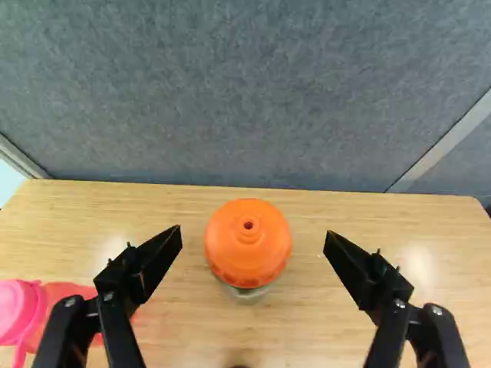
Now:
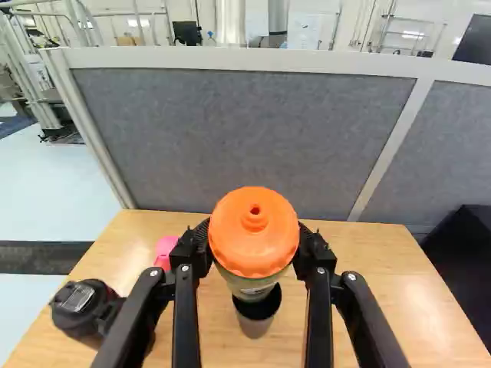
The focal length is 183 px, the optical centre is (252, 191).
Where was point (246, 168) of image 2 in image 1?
[220, 97]
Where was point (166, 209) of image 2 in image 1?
[99, 179]
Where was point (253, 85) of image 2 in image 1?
out of view
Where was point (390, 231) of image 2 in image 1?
[458, 209]
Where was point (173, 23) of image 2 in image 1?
out of view
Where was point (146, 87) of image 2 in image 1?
out of view
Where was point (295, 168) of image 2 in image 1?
[324, 95]
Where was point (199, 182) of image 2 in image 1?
[134, 132]
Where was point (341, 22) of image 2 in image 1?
out of view
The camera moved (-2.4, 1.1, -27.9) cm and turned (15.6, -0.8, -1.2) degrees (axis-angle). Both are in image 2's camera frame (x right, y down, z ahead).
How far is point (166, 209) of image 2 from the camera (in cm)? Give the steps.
In image 1: (99, 179)
Lens distortion: small
Without the rotation = (99, 179) rotated by (-15.6, 0.8, 1.2) degrees = (101, 226)
Shift in x = 101 - 166 = -65 px
Pixels from centre = 101 - 252 = -151 px
Depth = (focal length × move right - pixels from centre × move ahead) / shift = (183 × (-2.4) - (-151) × (-27.9)) / (-65) = (-439.2 - 4212.9) / (-65) = -4652.1 / (-65) = 71.6 cm
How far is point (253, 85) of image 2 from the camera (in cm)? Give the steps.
In image 1: out of view, so can't triangulate
Depth ≈ 43.2 cm
